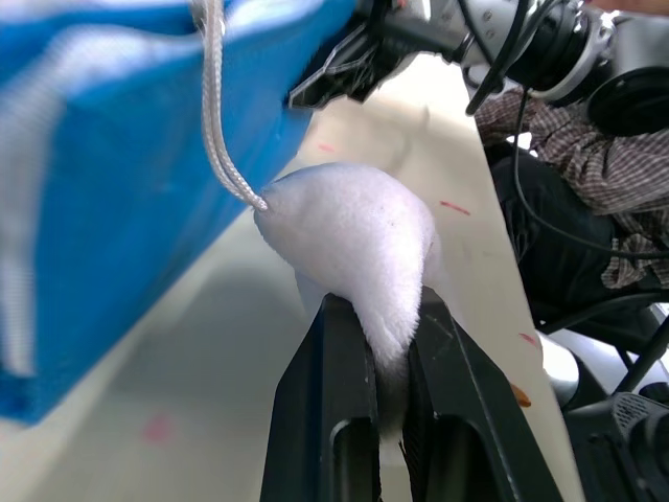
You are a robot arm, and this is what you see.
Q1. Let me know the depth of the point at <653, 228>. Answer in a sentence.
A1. The image puts the point at <653, 228> at a depth of 78.4 cm.

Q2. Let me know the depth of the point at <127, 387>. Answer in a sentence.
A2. The image puts the point at <127, 387> at a depth of 12.2 cm.

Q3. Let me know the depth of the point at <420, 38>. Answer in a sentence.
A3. The image puts the point at <420, 38> at a depth of 19.9 cm.

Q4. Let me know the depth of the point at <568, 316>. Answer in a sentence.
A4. The image puts the point at <568, 316> at a depth of 89.2 cm.

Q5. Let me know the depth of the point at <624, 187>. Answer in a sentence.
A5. The image puts the point at <624, 187> at a depth of 75.7 cm.

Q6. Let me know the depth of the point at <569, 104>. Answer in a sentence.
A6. The image puts the point at <569, 104> at a depth of 31.1 cm.

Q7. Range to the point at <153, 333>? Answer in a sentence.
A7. Judging by eye, the point at <153, 333> is 13.8 cm from the camera.

